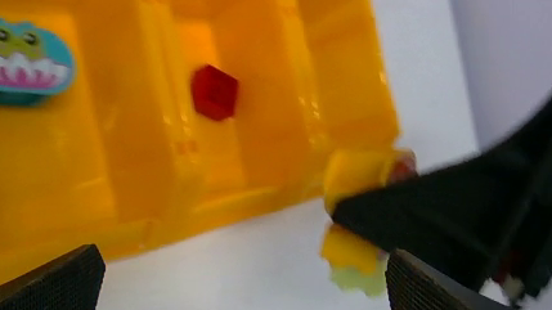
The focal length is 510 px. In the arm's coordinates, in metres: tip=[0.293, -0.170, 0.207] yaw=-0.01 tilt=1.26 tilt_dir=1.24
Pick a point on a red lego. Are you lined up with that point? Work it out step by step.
Red lego: at (215, 89)
Going straight down, the gripper lands at: (16, 286)
Offset right in the image ≈ 0.116 m
Offset up in the image ≈ 0.153 m
Image right, in the arm's axes = (cos(yaw), sin(yaw)) = (cos(-0.01), sin(-0.01)) = (1.000, -0.010)
Image up, in the arm's axes = (-sin(yaw), cos(yaw)) = (0.010, 1.000)
Move = offset right × image right + offset up × image up = 0.116 × (1.000, -0.010) + 0.153 × (0.010, 1.000) = (0.118, 0.152) m
New position = tip + move = (0.293, -0.170) + (0.118, 0.152) = (0.411, -0.018) m
Distance to move = √(0.118² + 0.152²) = 0.192 m
Lined up (within 0.02 m)? 0.192 ≥ 0.02, so no
